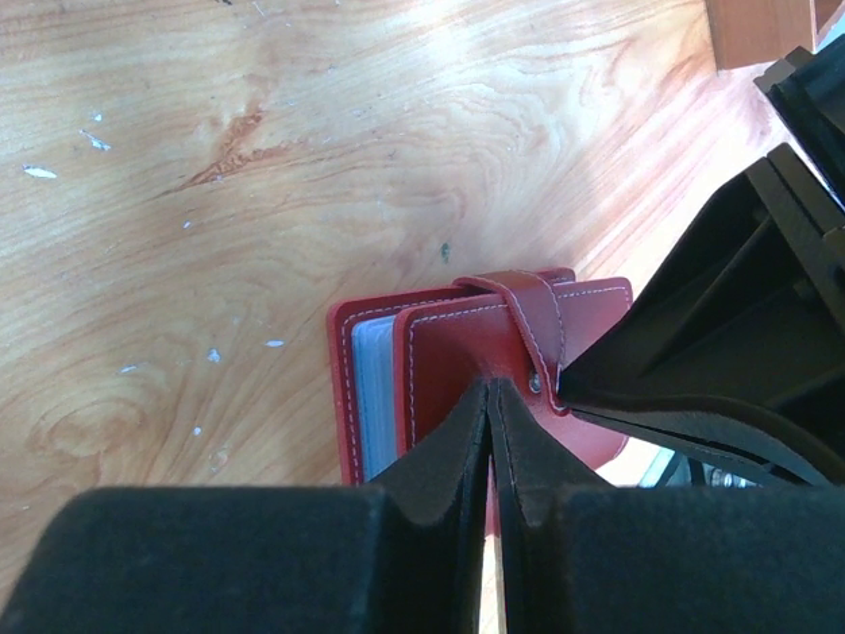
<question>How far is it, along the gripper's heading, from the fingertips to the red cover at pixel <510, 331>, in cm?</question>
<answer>1.7cm.</answer>
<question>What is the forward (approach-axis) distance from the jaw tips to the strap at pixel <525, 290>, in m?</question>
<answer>0.027m.</answer>
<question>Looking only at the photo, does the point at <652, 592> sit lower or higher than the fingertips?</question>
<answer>Lower.</answer>
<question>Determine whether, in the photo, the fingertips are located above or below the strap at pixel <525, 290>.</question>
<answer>Below.</answer>
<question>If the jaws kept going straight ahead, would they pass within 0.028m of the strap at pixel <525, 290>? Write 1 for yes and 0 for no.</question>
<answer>1</answer>
